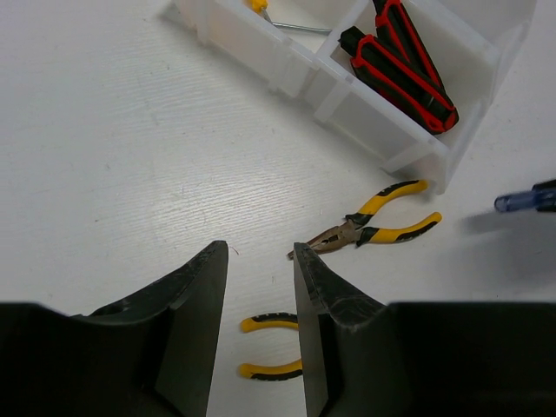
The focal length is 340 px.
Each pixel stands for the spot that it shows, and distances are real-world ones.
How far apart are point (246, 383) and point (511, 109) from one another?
0.432m

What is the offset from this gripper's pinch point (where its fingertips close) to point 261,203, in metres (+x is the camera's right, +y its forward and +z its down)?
(-0.005, 0.189, -0.025)

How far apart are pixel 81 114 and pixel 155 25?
123 millimetres

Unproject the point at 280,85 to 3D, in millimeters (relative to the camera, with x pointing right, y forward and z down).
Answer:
(9, 354, -131)

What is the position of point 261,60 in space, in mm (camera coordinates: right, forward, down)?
(-9, 333, -148)

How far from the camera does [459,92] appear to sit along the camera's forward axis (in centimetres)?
35.8

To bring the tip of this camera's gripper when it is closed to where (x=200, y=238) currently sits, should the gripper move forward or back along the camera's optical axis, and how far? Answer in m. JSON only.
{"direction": "forward", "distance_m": 0.174}

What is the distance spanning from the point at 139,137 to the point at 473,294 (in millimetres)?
377

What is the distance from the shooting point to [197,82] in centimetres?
35.3

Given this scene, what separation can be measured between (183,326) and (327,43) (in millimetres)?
274

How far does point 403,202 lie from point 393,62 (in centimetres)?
14.1

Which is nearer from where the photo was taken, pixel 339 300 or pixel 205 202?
pixel 339 300

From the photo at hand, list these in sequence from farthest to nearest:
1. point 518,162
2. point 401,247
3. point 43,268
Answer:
point 518,162 > point 401,247 > point 43,268

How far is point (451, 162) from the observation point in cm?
33.0

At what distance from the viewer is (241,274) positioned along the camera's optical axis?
32.2cm

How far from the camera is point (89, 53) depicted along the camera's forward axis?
0.341 meters

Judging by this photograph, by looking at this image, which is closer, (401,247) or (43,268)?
(43,268)

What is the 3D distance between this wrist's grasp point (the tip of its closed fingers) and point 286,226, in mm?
190

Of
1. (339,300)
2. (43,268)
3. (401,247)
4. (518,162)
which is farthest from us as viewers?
(518,162)

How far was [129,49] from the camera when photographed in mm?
348

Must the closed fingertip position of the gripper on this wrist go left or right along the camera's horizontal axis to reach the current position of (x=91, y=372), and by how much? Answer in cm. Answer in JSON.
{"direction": "left", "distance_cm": 2.1}

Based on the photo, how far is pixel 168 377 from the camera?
73mm

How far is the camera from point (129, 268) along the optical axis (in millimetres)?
308

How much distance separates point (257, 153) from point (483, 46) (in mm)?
237

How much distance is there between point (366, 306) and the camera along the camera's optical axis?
78 millimetres

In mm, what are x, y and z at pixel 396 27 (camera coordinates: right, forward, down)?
(117, 317, -173)
